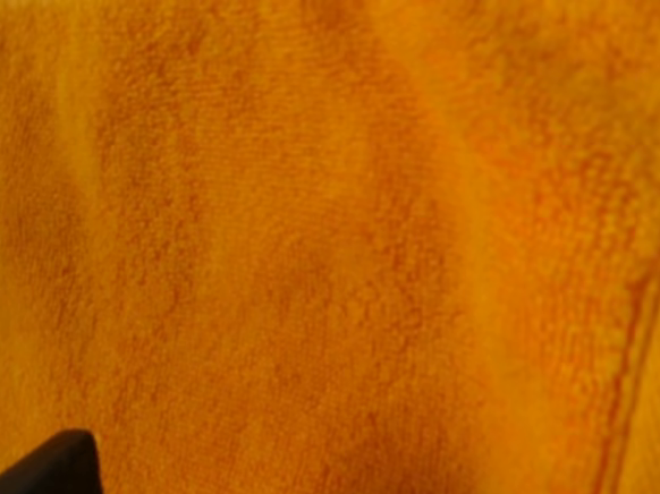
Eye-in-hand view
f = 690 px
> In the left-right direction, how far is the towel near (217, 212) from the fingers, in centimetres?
Roughly 3.1 centimetres left.
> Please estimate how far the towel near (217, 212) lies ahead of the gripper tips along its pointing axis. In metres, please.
0.057 metres along the approach axis.
